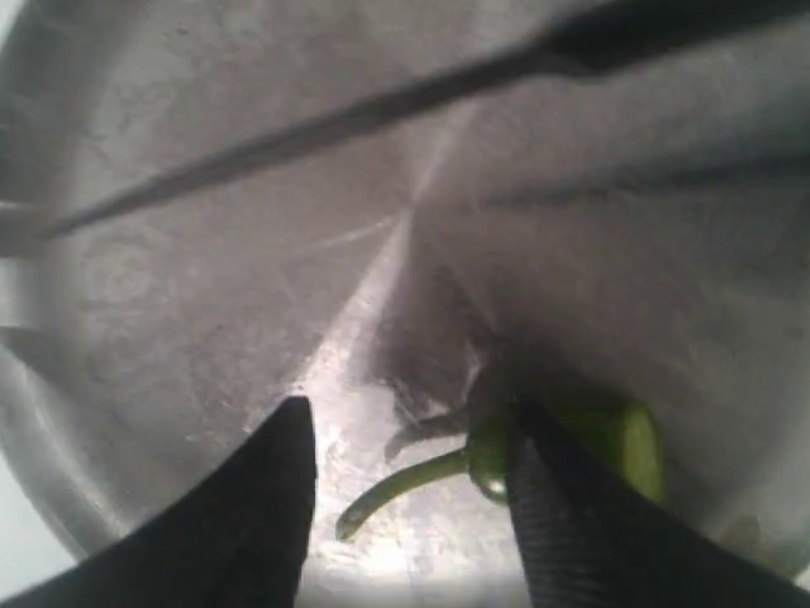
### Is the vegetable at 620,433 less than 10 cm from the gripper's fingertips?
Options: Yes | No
Yes

